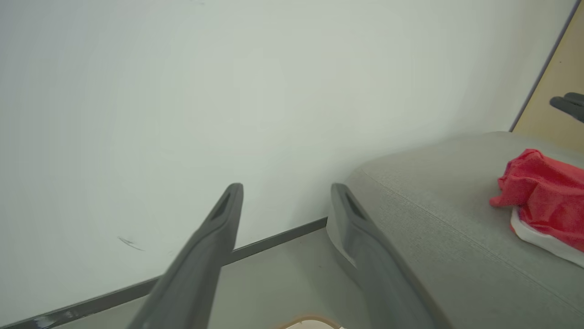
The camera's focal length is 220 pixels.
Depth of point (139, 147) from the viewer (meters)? It's about 0.372 meters away.
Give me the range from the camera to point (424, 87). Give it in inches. About 27.2 inches from the camera.
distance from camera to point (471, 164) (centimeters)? About 49.8 centimeters from the camera.
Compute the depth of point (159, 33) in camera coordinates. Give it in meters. About 0.318 meters from the camera.
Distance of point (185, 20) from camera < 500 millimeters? Yes
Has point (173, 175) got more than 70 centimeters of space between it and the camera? No
